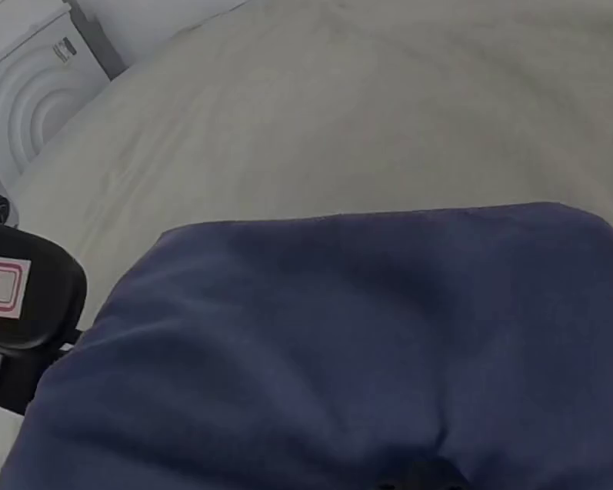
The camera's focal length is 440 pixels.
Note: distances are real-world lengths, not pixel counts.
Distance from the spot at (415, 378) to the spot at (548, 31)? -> 10in
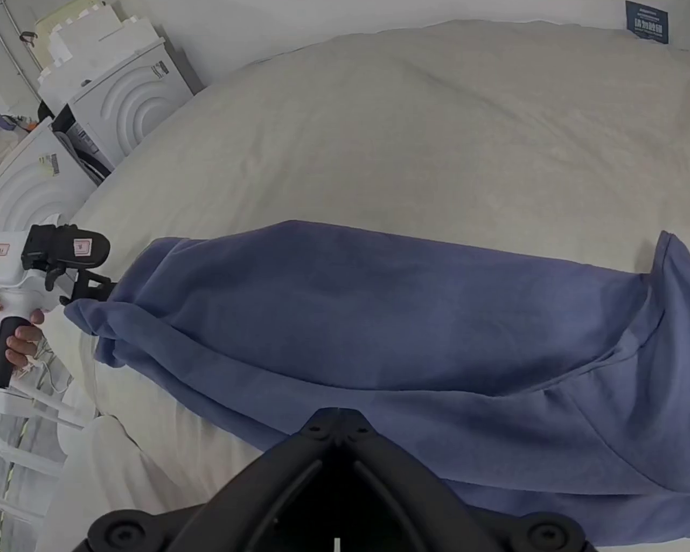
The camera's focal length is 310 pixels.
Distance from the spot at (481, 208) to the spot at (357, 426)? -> 8in
